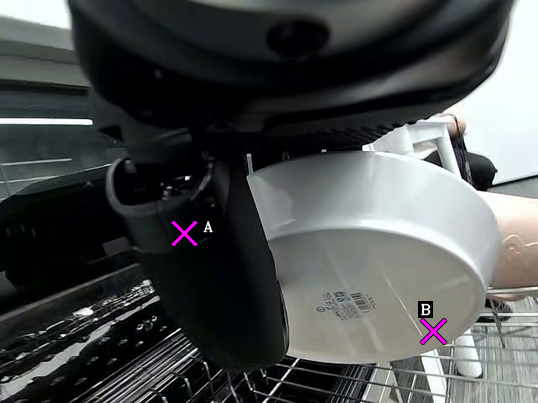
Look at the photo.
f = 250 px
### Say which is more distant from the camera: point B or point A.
point B

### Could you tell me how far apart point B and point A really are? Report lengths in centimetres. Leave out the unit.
13.9

